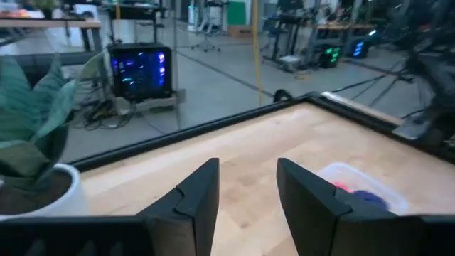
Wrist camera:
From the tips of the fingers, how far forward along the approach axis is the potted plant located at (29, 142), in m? 0.096
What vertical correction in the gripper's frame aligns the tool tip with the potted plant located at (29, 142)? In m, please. down 0.027
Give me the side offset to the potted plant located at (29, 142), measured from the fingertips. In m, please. left 0.195
